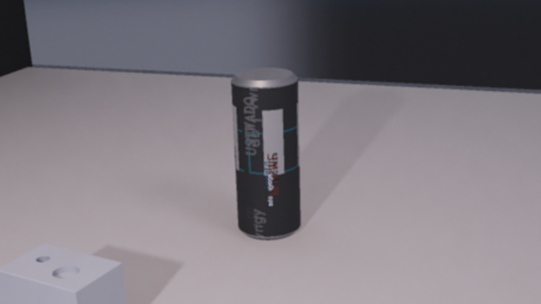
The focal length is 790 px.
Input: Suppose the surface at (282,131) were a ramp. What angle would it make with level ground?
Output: 90 degrees.
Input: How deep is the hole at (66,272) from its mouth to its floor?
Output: 0.004 m.
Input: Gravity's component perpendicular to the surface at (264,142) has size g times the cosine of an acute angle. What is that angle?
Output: 90 degrees.
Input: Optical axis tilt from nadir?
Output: 71 degrees.
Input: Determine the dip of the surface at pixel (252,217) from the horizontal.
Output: 90 degrees.
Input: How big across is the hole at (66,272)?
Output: 0.017 m.
